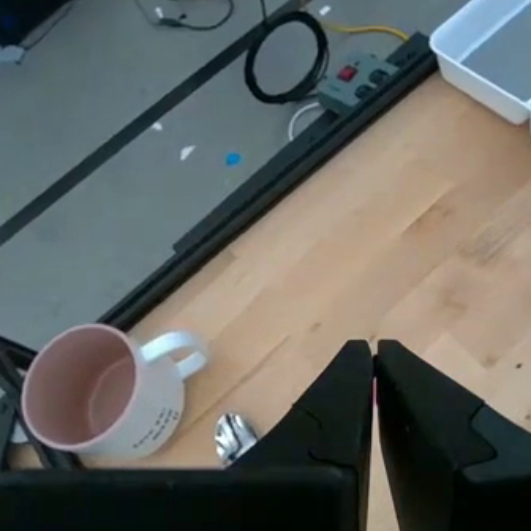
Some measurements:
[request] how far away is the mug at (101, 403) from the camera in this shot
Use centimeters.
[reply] 45.3
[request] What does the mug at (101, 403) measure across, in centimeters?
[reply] 12.1
